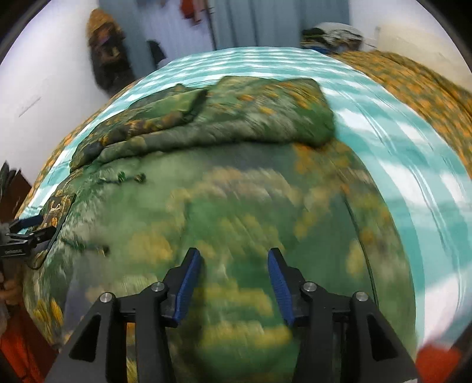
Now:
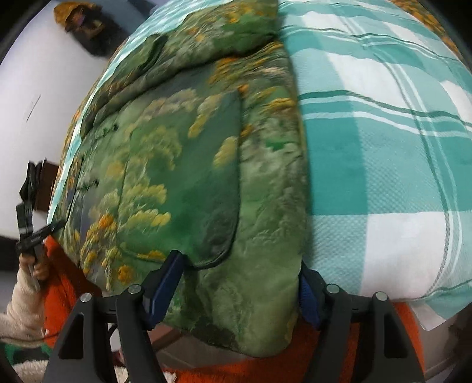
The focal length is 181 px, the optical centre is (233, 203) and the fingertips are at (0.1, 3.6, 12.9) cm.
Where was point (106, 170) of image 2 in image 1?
[129, 239]
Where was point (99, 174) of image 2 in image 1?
[114, 240]
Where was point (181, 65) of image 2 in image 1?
[254, 135]
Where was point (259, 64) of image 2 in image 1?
[346, 166]
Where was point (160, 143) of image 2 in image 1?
[256, 240]
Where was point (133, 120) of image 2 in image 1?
[185, 183]
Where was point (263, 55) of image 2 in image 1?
[339, 154]
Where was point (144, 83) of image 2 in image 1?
[194, 137]
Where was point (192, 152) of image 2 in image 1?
[304, 256]
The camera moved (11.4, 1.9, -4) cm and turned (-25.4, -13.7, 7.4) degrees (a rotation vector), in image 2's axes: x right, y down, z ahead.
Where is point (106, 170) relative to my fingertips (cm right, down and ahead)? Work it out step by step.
Same point in image 1: (129, 239)
Lens distortion: too large to triangulate
Depth by eye ≈ 18.7 cm
Right of the camera ≈ -16.3 cm
Down from the camera ≈ -4.3 cm
Offset = (right, down, depth) - fingertips = (-16.3, -4.3, 18.7) - (0.1, 3.6, 12.9) = (-16.4, -7.9, 5.8) cm
Between the fingers? no
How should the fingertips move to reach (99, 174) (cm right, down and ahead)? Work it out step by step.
Same point in image 1: (114, 240)
Lens distortion: too large to triangulate
Depth by eye ≈ 19.3 cm
Right of the camera ≈ -18.1 cm
Down from the camera ≈ -4.0 cm
Offset = (right, down, depth) - fingertips = (-18.1, -4.0, 19.3) - (0.1, 3.6, 12.9) = (-18.2, -7.6, 6.4) cm
Between the fingers? no
